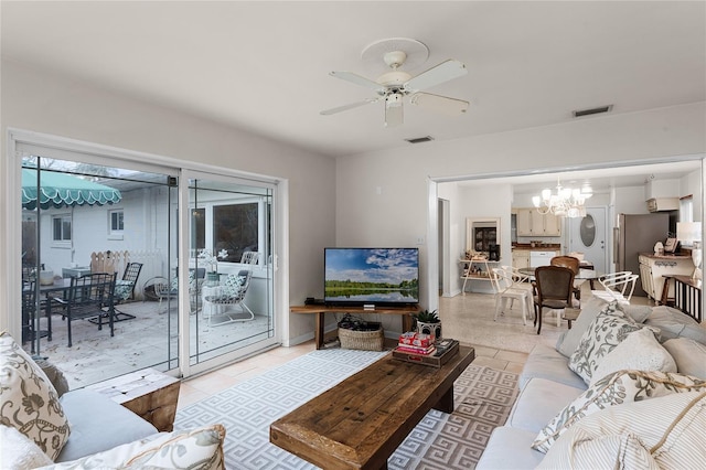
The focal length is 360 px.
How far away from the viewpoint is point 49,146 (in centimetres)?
253

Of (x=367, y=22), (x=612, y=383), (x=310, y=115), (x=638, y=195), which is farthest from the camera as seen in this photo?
(x=638, y=195)

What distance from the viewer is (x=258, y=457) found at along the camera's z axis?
2.20 metres

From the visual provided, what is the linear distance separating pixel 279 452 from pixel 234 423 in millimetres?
523

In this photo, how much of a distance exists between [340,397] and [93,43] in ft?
8.10

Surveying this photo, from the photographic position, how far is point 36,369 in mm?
1531

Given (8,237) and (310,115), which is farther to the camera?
(310,115)

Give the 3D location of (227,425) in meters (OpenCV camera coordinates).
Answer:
(-0.89, 1.36, 2.54)

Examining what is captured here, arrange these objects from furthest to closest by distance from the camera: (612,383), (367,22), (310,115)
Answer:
1. (310,115)
2. (367,22)
3. (612,383)

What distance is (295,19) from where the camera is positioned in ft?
6.02

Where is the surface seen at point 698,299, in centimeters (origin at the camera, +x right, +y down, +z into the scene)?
(445, 83, 458)

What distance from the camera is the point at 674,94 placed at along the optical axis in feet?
9.39

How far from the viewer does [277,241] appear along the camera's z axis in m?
4.37

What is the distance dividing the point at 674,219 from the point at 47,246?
32.5 ft

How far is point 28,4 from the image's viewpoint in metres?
1.71

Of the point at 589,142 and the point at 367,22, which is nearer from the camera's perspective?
the point at 367,22

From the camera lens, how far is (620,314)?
87.6 inches

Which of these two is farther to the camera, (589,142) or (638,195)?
(638,195)

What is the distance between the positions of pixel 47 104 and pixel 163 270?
1557 mm

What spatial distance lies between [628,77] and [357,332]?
337 centimetres

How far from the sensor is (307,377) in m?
3.37

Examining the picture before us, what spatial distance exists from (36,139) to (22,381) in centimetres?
184

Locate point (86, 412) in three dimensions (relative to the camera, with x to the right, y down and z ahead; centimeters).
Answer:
(-133, 89, 178)
